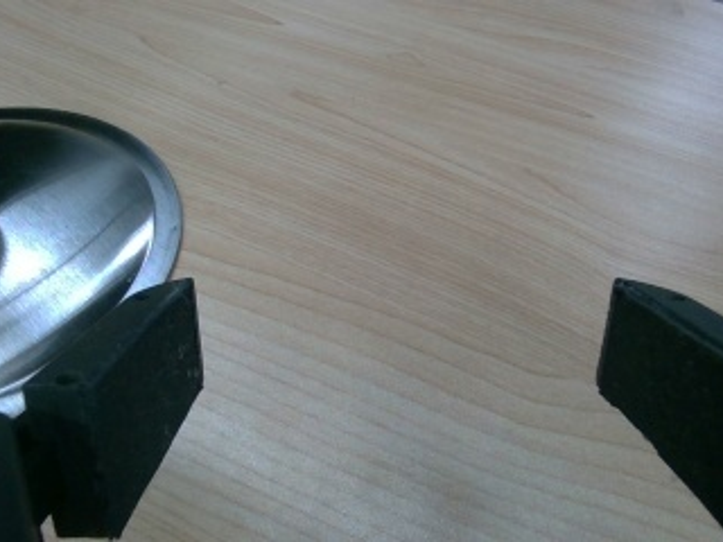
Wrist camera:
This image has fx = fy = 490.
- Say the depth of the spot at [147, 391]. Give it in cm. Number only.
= 8
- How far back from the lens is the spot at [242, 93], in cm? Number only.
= 23
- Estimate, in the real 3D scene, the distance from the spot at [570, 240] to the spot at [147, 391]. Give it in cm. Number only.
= 17
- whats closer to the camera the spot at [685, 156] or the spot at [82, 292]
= spot at [82, 292]
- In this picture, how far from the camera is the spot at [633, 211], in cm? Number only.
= 21
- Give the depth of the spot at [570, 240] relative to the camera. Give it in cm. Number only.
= 20
